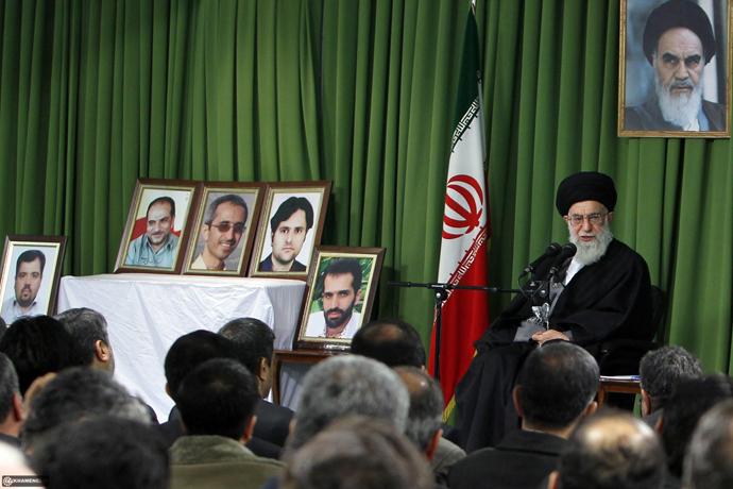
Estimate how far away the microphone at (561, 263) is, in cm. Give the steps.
Edges: (575, 245), (549, 277)
Real size parallel to the image plane: about 20.1 cm
Size in pixels = sqrt((575 - 549)^2 + (277 - 245)^2) = 41 px
Focal length: about 1800 px
Distance = focal length * real size / size in pixels = 1800 * 20.1 / 41 = 882.4 cm
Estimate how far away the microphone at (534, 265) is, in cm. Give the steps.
Edges: (519, 278), (556, 242)
Real size parallel to the image plane: about 24.8 cm
Size in pixels = sqrt((556 - 519)^2 + (278 - 242)^2) = 52 px
Distance = focal length * real size / size in pixels = 1800 * 24.8 / 52 = 858.5 cm
